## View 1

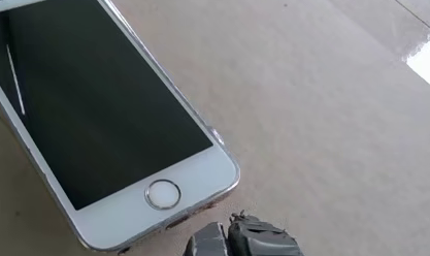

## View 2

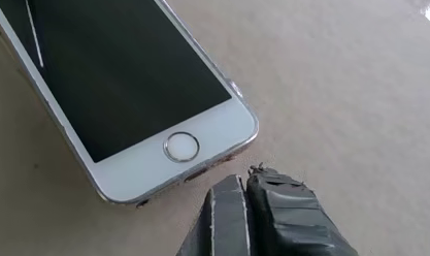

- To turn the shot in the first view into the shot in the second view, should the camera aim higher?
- no
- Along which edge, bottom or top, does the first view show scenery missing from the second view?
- top
